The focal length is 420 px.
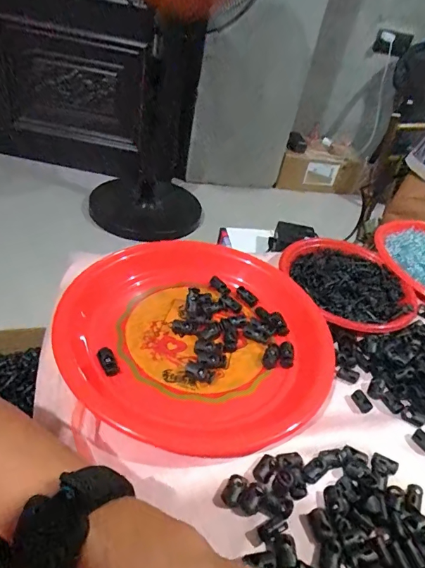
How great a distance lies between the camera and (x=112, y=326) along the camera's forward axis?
411 millimetres

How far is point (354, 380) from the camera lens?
0.404 m

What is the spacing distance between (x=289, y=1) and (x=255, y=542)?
147.1 cm

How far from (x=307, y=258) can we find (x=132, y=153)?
1263mm

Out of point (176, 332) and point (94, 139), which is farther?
point (94, 139)

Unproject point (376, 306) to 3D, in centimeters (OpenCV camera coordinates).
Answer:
(18.5, 2.6, 46.8)

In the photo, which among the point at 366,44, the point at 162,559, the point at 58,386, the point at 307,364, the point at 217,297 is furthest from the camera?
the point at 366,44

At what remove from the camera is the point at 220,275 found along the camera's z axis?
47.5 cm

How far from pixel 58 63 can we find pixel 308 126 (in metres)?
0.990

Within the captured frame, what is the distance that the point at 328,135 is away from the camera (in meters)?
1.804

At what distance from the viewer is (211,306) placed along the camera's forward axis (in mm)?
437

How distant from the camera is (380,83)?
5.437 ft

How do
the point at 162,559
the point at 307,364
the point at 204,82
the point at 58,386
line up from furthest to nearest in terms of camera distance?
the point at 204,82, the point at 307,364, the point at 58,386, the point at 162,559

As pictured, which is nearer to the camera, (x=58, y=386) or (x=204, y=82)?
(x=58, y=386)

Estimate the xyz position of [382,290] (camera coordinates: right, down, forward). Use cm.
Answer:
(20.0, 0.8, 48.8)

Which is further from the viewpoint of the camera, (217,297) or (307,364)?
(217,297)

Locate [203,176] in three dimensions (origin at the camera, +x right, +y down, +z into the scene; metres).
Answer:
(-0.037, -0.422, 1.631)

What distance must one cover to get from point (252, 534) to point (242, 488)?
1.16 inches

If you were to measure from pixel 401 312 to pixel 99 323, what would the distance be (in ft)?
1.077

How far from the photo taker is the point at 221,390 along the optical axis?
1.217 feet

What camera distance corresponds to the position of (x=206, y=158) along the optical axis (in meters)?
1.592

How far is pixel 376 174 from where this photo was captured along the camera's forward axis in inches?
37.33

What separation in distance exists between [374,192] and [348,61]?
940mm
